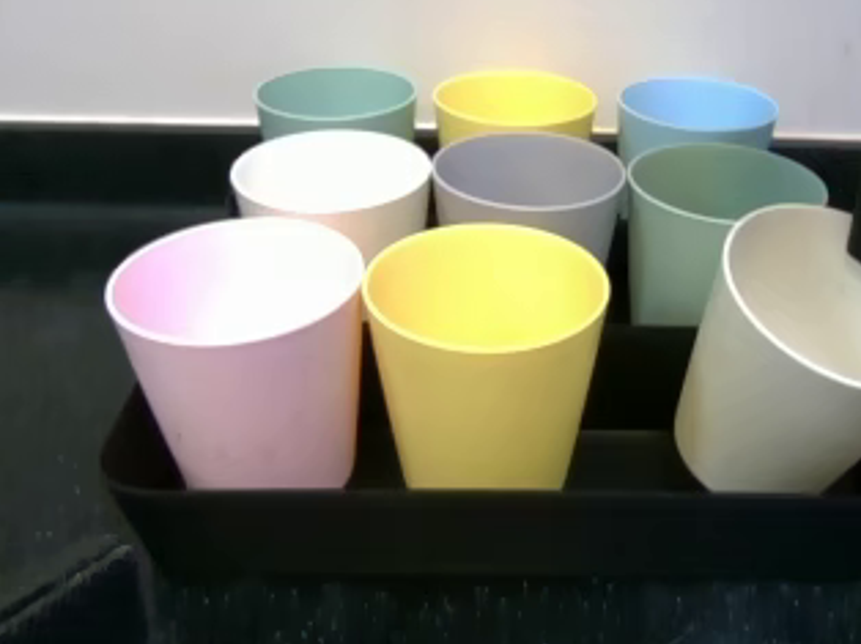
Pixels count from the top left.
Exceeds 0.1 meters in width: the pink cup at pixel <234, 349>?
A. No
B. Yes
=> A
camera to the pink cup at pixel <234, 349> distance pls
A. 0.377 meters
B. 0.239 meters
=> B
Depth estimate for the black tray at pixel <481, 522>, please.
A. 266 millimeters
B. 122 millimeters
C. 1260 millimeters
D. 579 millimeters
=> A
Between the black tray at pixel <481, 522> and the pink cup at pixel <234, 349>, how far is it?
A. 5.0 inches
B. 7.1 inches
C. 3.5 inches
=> C
